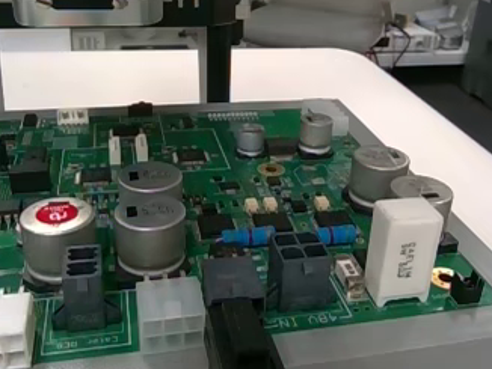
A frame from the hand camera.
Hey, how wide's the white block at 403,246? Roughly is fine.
16 millimetres

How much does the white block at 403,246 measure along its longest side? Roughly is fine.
24 millimetres

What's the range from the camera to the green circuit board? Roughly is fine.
204 millimetres

